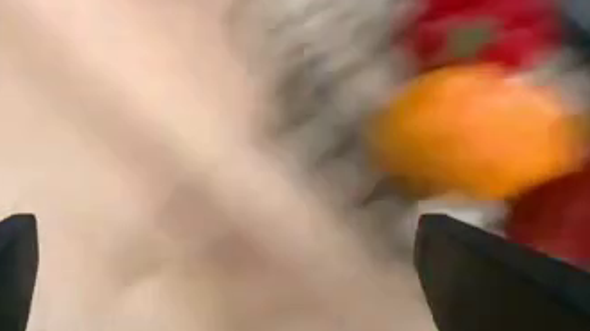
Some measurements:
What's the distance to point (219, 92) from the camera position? Roughly 33.0 cm from the viewpoint.
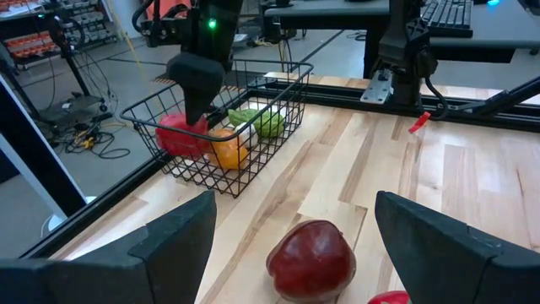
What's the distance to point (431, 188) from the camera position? Roughly 38.9 cm from the viewpoint.
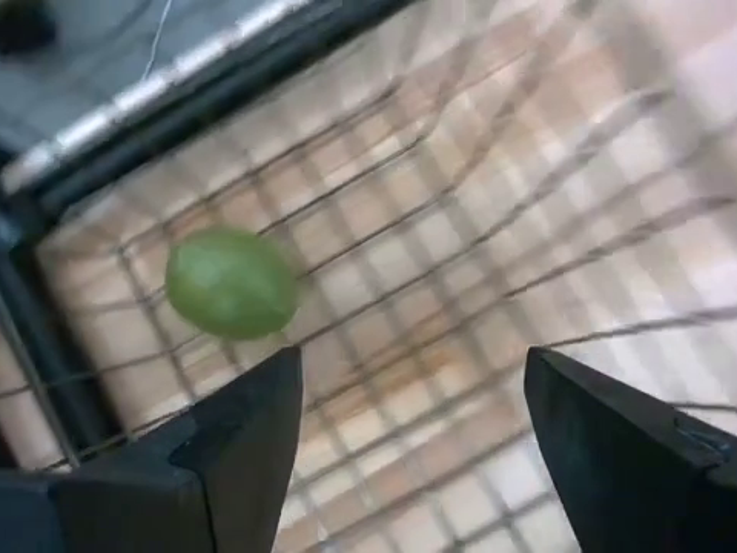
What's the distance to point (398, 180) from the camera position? Roughly 23.9 cm from the viewpoint.
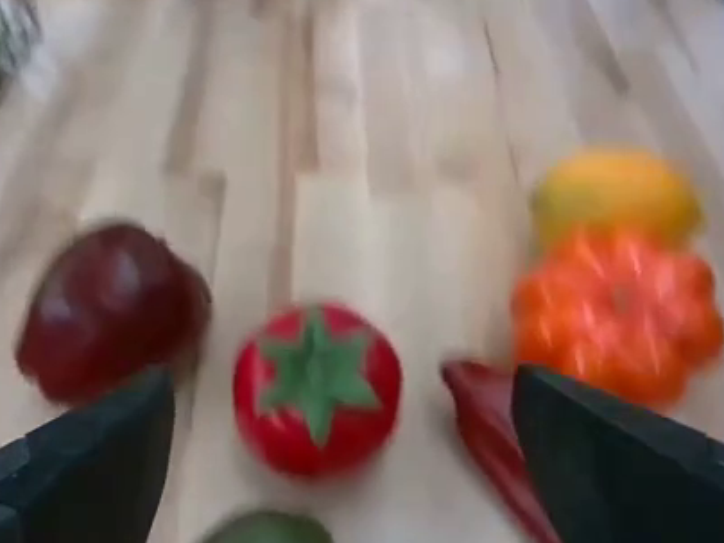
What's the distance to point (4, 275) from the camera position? Roughly 30.8 cm from the viewpoint.
